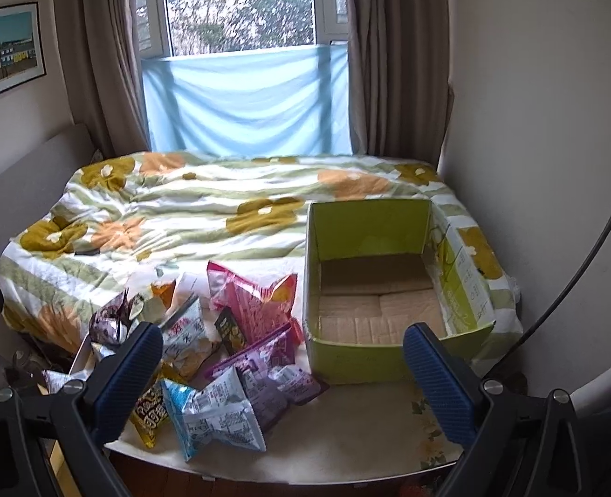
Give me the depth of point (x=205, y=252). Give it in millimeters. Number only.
877

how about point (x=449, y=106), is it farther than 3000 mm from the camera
no

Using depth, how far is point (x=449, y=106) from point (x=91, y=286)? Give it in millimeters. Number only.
1772

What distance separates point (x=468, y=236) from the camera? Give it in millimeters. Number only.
891

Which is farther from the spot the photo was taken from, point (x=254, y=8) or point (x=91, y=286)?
point (x=254, y=8)

